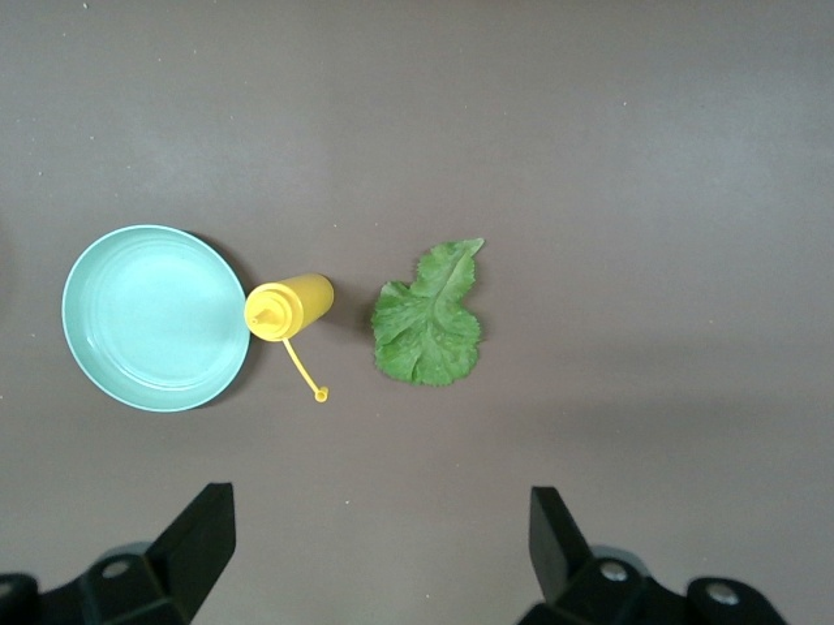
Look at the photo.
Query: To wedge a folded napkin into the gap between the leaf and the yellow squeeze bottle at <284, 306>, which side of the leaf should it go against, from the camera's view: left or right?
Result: left
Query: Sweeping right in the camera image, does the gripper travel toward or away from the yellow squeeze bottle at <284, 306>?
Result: away from
